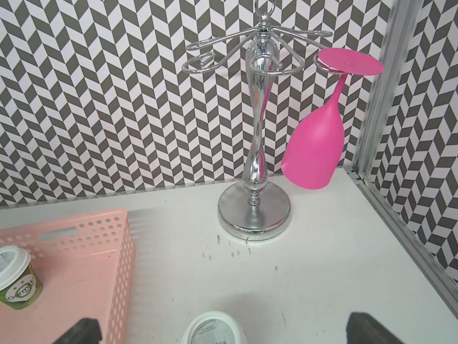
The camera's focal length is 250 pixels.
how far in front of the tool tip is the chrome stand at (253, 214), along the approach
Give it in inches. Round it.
Along the tool axis, the chrome stand at (253, 214) sits beyond the tool tip by 14 in.
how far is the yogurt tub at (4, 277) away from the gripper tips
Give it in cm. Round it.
The distance from the fingertips to the yogurt tub at (4, 277) is 40 cm.
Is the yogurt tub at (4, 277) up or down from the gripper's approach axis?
In the end effector's frame, pointing straight at the yogurt tub at (4, 277) requires the gripper to move down.
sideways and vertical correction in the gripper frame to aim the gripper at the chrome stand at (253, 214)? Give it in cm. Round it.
The in-plane displacement from the gripper axis to the chrome stand at (253, 214) amounts to 8 cm to the right and 19 cm down.
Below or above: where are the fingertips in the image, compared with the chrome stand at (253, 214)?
In the image, the fingertips are below the chrome stand at (253, 214).
